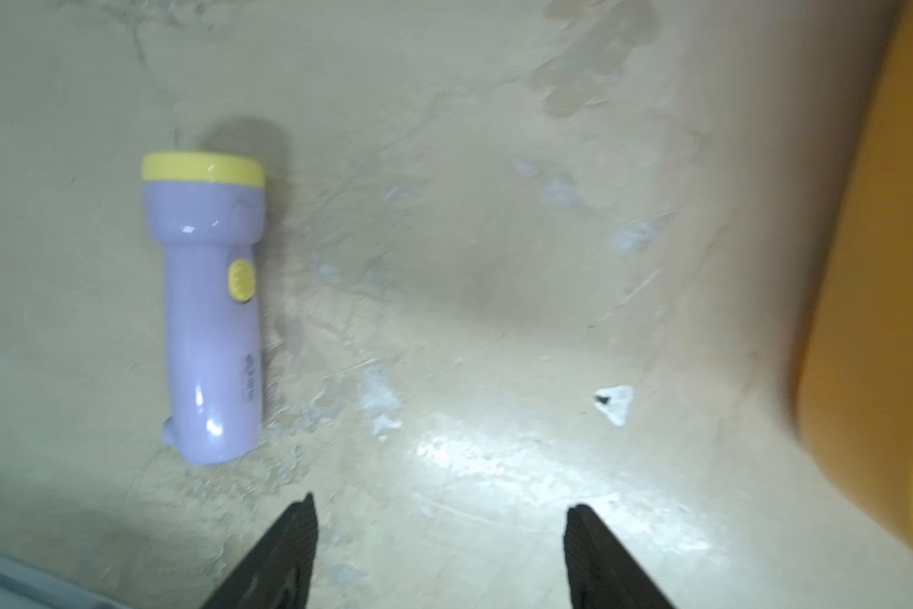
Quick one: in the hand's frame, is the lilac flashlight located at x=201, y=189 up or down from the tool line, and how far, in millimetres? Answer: 51 millimetres up.
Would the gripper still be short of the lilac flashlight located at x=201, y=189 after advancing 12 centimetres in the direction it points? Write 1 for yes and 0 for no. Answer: 0
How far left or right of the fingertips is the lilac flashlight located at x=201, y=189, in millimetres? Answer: 92 millimetres left.
